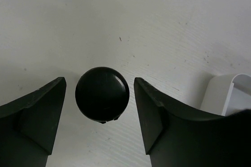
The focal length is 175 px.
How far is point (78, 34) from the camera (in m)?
0.241
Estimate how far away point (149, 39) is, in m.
0.252
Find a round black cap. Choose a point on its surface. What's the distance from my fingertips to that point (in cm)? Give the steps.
Where the fingertips would meet: pixel (99, 81), depth ~ 14.9 cm
Round black cap: pixel (102, 94), depth ~ 12.8 cm
Forward = object depth - fingertip depth = 12.8 - 14.9 = -2.1 cm
Right of the fingertips ~ 0.3 cm
Down from the fingertips ~ 0.7 cm
Distance = sqrt(forward**2 + right**2 + down**2) = sqrt((-2.1)**2 + 0.3**2 + 0.7**2) = 2.2 cm
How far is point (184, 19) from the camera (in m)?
0.264
